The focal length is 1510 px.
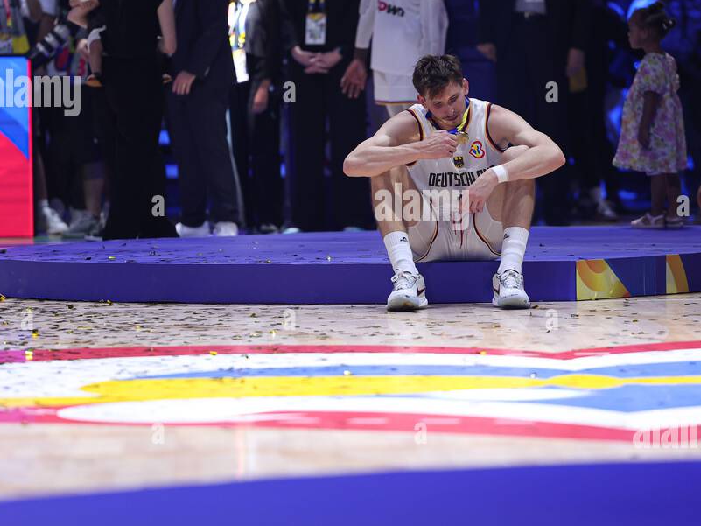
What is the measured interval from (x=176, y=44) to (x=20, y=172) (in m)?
1.80

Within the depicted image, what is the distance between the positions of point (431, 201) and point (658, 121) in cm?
280

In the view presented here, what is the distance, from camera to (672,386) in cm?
394

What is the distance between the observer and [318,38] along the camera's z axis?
9.33 meters

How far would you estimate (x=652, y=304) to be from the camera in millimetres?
6007

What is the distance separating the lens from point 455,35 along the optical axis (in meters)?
9.69

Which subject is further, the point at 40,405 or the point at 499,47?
the point at 499,47

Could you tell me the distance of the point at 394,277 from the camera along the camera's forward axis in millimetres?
5816

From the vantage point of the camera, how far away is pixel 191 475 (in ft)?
9.64

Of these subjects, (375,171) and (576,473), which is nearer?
(576,473)

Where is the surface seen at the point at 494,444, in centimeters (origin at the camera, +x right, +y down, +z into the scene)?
(31, 38, 320)

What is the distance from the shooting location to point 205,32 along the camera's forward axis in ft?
28.5

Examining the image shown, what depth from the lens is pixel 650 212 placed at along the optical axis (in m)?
8.50

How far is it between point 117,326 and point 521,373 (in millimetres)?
1876

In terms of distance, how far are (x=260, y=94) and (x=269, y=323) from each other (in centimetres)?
390

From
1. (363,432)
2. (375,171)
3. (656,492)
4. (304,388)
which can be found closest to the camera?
(656,492)

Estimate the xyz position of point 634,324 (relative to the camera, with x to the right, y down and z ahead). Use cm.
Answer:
(100, 22, 531)

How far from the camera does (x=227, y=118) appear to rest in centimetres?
944

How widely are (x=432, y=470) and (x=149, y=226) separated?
5.65m

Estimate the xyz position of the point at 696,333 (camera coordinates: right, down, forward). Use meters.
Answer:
(1.16, 0.23, 5.02)

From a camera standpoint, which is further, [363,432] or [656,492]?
[363,432]

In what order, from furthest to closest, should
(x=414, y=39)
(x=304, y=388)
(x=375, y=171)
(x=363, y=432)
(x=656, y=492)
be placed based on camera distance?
(x=414, y=39) → (x=375, y=171) → (x=304, y=388) → (x=363, y=432) → (x=656, y=492)

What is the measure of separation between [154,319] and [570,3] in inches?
174
